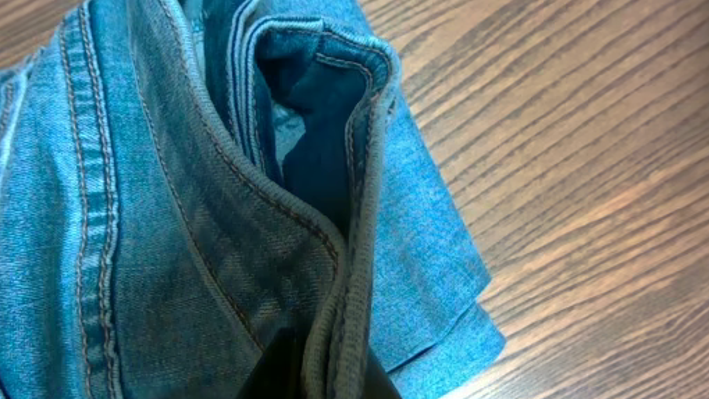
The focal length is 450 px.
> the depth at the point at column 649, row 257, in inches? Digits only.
9.6
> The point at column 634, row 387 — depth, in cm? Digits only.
24.6
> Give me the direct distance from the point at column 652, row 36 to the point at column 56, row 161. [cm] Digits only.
28.1
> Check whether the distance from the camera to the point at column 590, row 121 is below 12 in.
yep
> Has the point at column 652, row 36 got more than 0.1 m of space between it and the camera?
yep
